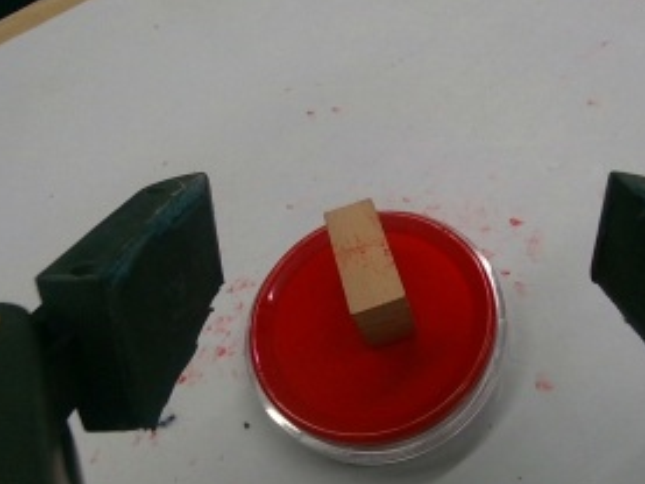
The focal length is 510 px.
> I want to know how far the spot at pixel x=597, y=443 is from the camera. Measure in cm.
12.7 centimetres
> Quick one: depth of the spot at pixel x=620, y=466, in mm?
123 millimetres
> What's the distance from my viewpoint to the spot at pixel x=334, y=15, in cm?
27.5 centimetres
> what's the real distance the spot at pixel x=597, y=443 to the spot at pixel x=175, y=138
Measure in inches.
8.5 inches
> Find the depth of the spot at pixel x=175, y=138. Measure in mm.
251 millimetres
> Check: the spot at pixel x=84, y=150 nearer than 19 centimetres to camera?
no
